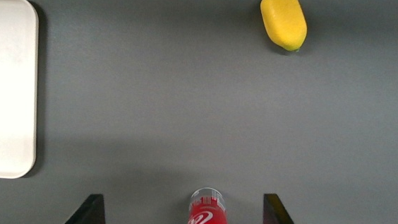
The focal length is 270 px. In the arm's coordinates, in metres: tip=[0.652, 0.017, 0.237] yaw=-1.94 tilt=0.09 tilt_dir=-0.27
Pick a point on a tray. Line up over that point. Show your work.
Tray: at (0, 84)
Going straight down, the gripper lands at: (194, 134)
Gap right in the picture: about -0.288 m
Gap up in the picture: about 0.082 m
Picture right, in the arm's axes = (cos(yaw), sin(yaw)) = (cos(-1.94), sin(-1.94)) = (-0.361, -0.933)
Picture up, in the arm's axes = (-sin(yaw), cos(yaw)) = (0.933, -0.361)
Move = gap right * picture right + gap up * picture up = -0.288 * (-0.361, -0.933) + 0.082 * (0.933, -0.361) = (0.180, 0.239) m
New position = tip + move = (0.652, 0.017) + (0.180, 0.239) = (0.832, 0.256) m
Distance to move = sqrt(0.180^2 + 0.239^2) = 0.299 m
Already lined up (within 0.02 m)? 0.299 >= 0.02, so no
